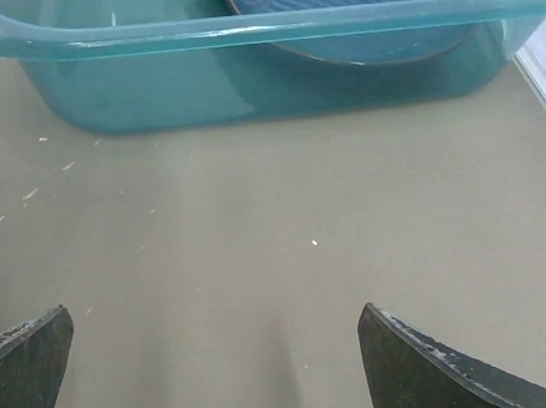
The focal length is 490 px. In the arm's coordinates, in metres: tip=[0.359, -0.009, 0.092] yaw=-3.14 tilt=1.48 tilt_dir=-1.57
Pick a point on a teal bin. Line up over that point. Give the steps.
Teal bin: pixel (129, 41)
Going straight down, the gripper lands at: (218, 400)
Error right in the picture ≈ -0.039 m
Error up in the picture ≈ 0.127 m
Picture right, in the arm's axes = (cos(yaw), sin(yaw)) = (cos(-3.14), sin(-3.14)) = (-1.000, -0.002)
Picture up, in the arm's axes = (-sin(yaw), cos(yaw)) = (0.002, -1.000)
Move = error right × picture right + error up × picture up = -0.039 × (-1.000, -0.002) + 0.127 × (0.002, -1.000) = (0.039, -0.127) m
Goal = tip + move = (0.359, -0.009) + (0.039, -0.127) = (0.398, -0.136) m
Distance to move = √(0.039² + (-0.127)²) = 0.133 m
Lined up already (within 0.02 m)? 0.133 ≥ 0.02, so no
